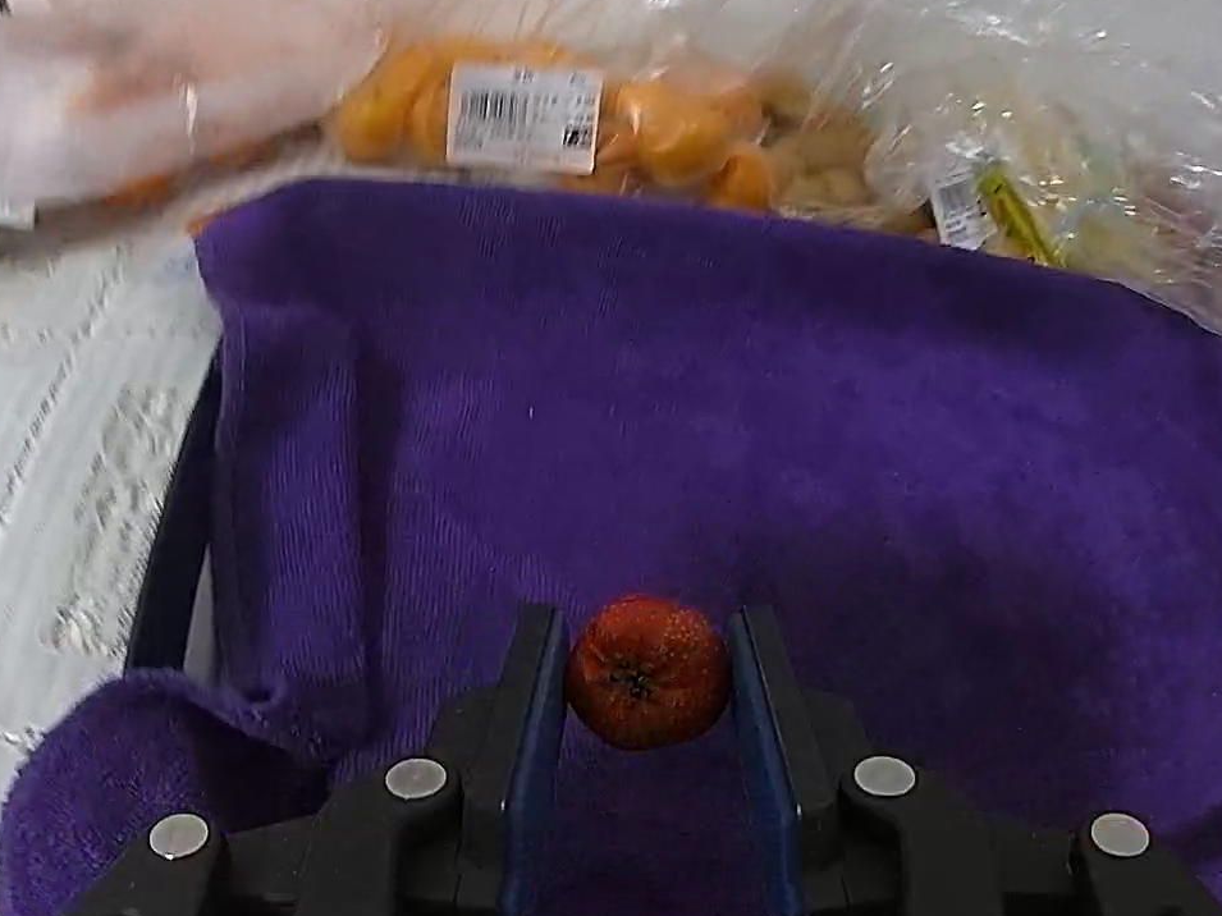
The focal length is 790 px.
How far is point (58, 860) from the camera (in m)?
0.073
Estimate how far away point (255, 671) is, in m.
0.127
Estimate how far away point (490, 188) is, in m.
0.206
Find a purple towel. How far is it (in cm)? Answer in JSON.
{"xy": [788, 461], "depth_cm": 20.6}
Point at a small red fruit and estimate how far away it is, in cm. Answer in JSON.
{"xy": [648, 687], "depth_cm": 10.7}
